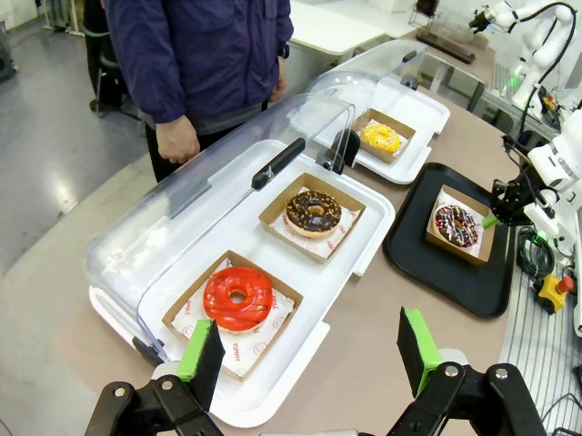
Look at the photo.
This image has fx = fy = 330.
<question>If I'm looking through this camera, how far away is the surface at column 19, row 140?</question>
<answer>about 1743 mm</answer>
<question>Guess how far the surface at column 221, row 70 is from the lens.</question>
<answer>about 561 mm</answer>
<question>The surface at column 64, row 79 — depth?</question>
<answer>about 2293 mm</answer>
